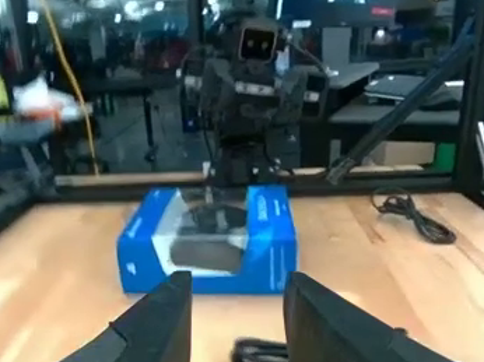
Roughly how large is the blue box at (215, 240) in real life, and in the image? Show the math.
True span ≈ 17.9 cm
Edge pixels: (118, 240), (295, 240)
Span in pixels = 295 − 118 = 177 px
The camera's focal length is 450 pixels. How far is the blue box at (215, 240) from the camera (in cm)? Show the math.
Distance from the camera = focal length × true span / span in pixels = 450 × 17.9 / 177 = 45.5 cm
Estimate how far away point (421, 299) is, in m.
0.429
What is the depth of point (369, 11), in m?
1.243
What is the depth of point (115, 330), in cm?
7.4
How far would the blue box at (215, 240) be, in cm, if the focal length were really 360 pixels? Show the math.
Distance from the camera = focal length × true span / span in pixels = 360 × 17.9 / 177 = 36.4 cm
